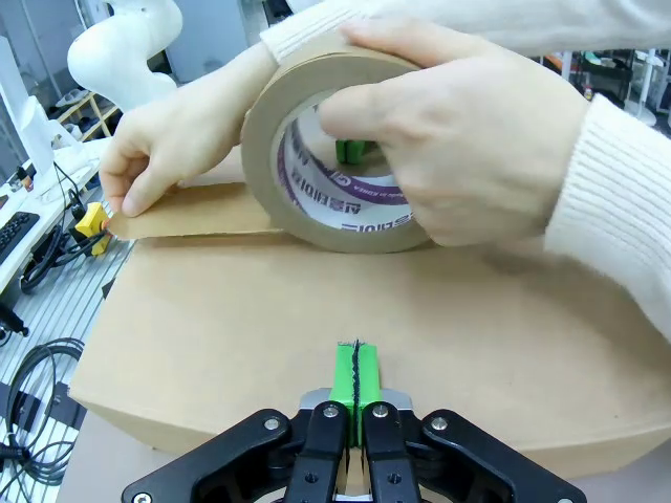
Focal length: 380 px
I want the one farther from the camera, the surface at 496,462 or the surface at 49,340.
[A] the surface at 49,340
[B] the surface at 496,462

A

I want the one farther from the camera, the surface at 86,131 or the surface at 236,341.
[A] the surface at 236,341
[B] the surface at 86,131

B

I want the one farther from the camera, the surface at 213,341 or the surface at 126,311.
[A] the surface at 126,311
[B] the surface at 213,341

A

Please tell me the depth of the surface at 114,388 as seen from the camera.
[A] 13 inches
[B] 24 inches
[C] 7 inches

C

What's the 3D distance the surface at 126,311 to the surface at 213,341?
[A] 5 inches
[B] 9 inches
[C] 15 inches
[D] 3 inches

D

